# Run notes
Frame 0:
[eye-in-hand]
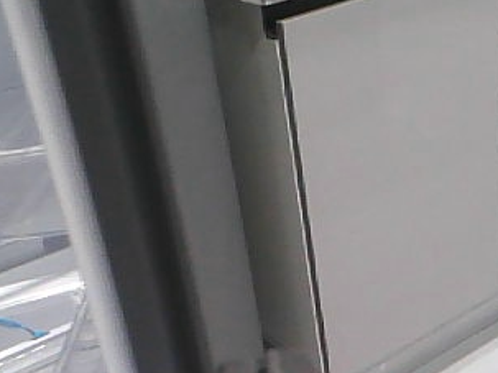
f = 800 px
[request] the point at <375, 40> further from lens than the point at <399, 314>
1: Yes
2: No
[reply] 2: No
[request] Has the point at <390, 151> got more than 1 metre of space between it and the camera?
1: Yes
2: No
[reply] 1: Yes
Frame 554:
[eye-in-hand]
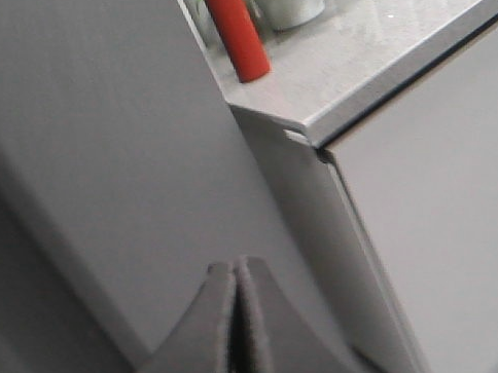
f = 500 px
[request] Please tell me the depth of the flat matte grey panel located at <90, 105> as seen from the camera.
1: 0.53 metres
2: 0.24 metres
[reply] 1: 0.53 metres
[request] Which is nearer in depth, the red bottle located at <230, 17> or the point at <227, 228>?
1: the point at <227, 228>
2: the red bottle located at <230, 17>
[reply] 1: the point at <227, 228>
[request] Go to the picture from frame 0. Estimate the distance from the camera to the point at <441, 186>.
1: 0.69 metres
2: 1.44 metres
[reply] 2: 1.44 metres
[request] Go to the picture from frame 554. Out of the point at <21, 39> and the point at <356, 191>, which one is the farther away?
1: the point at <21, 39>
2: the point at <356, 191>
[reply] 2: the point at <356, 191>
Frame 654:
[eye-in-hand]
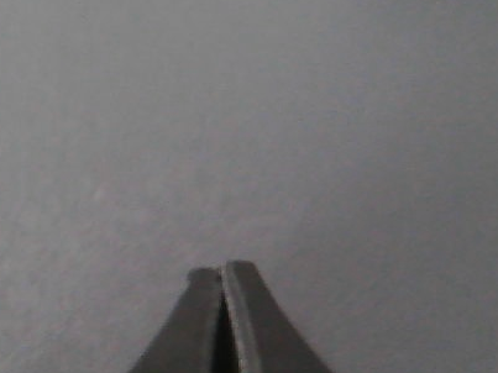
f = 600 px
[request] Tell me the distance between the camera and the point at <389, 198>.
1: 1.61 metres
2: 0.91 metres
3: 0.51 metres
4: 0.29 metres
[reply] 4: 0.29 metres
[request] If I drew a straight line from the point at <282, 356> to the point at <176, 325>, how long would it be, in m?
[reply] 0.02 metres.
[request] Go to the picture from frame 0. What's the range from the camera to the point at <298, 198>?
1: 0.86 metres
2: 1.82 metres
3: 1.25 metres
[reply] 3: 1.25 metres
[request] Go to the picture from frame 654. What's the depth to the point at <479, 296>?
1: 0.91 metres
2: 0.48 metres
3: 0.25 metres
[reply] 3: 0.25 metres
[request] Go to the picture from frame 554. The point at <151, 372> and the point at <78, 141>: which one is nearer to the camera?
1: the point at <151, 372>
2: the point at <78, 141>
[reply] 1: the point at <151, 372>
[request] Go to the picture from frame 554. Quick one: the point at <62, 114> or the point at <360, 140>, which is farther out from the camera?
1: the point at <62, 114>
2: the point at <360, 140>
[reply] 2: the point at <360, 140>
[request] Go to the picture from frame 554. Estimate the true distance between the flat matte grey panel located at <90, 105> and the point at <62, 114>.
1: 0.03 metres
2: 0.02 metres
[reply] 1: 0.03 metres
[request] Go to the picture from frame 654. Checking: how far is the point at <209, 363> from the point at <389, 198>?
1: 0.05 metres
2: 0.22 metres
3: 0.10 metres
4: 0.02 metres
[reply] 2: 0.22 metres
